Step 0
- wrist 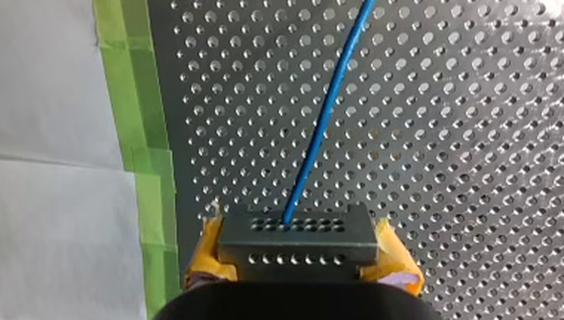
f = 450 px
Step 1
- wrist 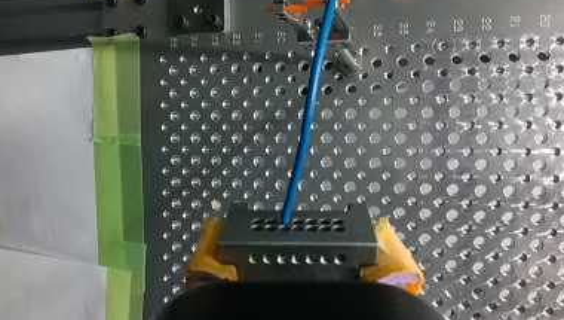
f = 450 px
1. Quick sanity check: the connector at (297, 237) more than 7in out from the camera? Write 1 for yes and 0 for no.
0
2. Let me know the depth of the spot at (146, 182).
16.5in
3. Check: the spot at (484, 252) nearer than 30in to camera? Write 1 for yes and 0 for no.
1
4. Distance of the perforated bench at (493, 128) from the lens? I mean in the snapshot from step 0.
14.9in
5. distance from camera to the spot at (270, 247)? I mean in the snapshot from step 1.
4.4in
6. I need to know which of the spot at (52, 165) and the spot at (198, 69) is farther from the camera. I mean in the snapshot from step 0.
the spot at (52, 165)
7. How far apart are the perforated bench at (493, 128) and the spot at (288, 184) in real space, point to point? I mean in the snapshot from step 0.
7.3in
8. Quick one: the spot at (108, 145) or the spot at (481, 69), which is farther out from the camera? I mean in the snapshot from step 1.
the spot at (108, 145)
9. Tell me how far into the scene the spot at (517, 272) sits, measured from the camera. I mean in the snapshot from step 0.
16.6in
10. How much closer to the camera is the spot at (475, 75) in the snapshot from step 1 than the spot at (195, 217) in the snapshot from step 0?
4.6in
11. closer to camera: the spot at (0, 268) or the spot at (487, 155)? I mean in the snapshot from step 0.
the spot at (487, 155)
